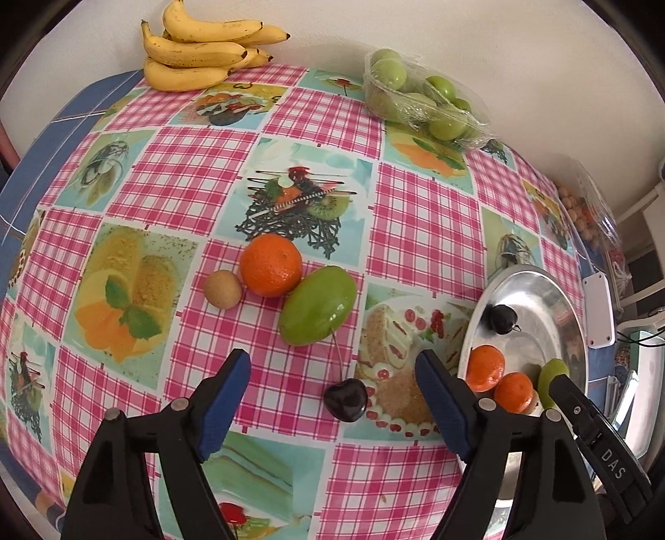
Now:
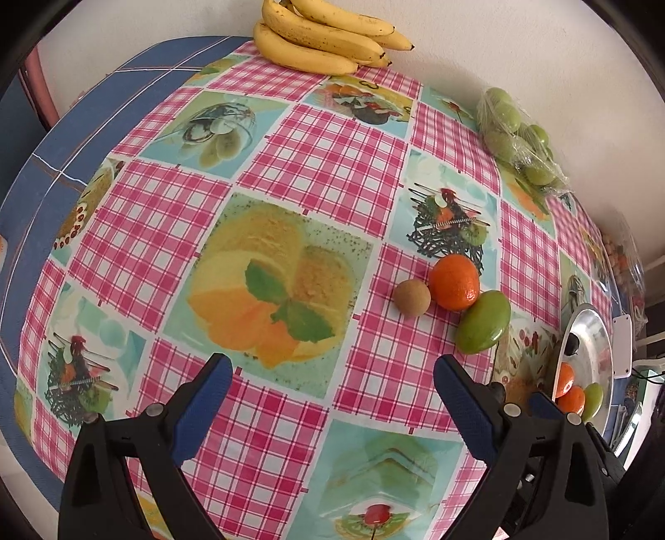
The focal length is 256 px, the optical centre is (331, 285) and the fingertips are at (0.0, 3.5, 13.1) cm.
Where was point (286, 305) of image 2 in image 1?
[128, 310]
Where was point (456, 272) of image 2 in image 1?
[260, 253]
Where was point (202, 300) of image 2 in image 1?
[82, 313]
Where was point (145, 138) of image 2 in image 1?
[59, 187]
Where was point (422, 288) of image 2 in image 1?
[223, 278]
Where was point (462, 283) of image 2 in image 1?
[267, 265]
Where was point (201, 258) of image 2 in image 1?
[82, 280]
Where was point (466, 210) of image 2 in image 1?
[322, 183]
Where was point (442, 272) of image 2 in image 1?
[248, 256]
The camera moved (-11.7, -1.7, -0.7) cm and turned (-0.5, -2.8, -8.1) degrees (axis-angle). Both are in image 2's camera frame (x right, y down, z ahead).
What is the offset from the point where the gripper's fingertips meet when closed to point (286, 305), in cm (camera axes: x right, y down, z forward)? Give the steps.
In image 1: (128, 310)
Lens distortion: too large to triangulate
Depth: about 16.0 cm
Right of the camera = (x - centre x) * depth / focal length = (286 - 331) * 16.0 / 256 = -2.8 cm
Down from the camera = (y - centre y) * depth / focal length = (305 - 285) * 16.0 / 256 = 1.2 cm
Offset = (right, down, depth) - fingertips = (-2.8, 1.2, 16.0) - (0.0, 3.5, 13.1) = (-2.8, -2.3, 2.9) cm
Between the fingers? no
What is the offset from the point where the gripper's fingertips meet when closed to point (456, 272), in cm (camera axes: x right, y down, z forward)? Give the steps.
In image 1: (260, 253)
Lens distortion: too large to triangulate
Depth: about 15.5 cm
Right of the camera: about 8.3 cm
Down from the camera: about -0.9 cm
Offset = (right, down, depth) - fingertips = (8.3, -0.9, 15.5) - (0.0, 3.5, 13.1) = (8.3, -4.4, 2.4) cm
Between the fingers? no
